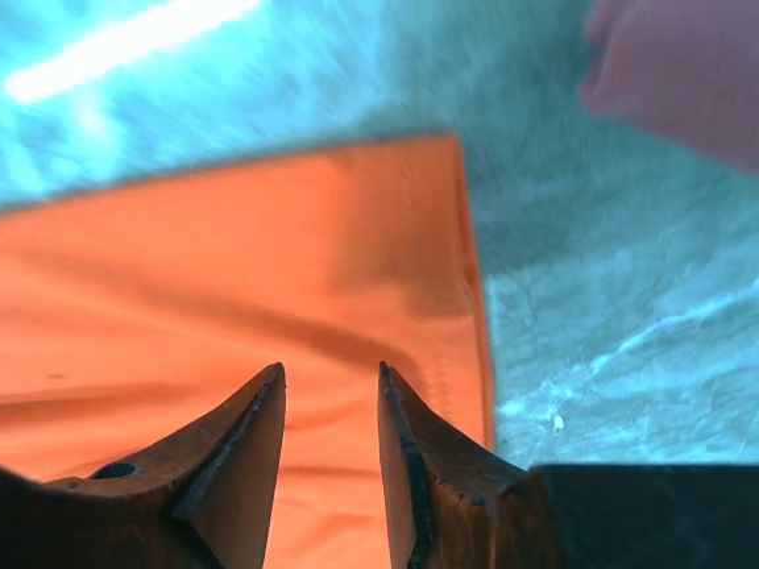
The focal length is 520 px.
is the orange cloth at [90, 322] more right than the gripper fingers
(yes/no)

No.

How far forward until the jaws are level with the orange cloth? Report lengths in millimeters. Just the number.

34

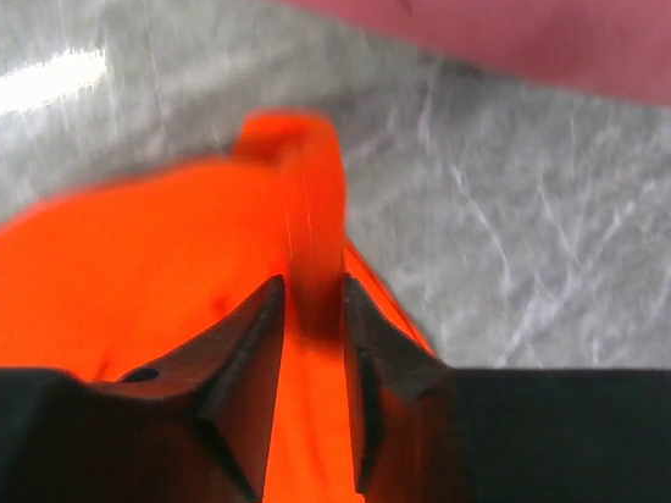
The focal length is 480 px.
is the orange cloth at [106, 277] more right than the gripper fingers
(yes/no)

No.

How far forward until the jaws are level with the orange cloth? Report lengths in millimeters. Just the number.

43

